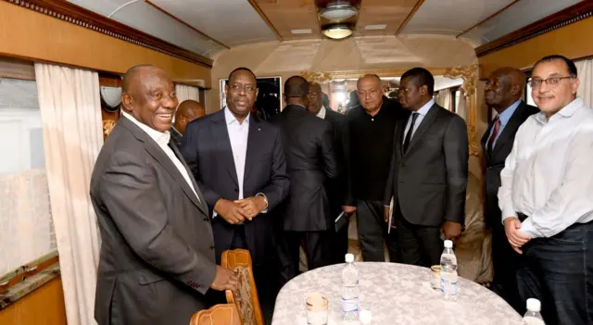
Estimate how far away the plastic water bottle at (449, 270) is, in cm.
172.1
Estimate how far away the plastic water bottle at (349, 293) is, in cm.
154.0
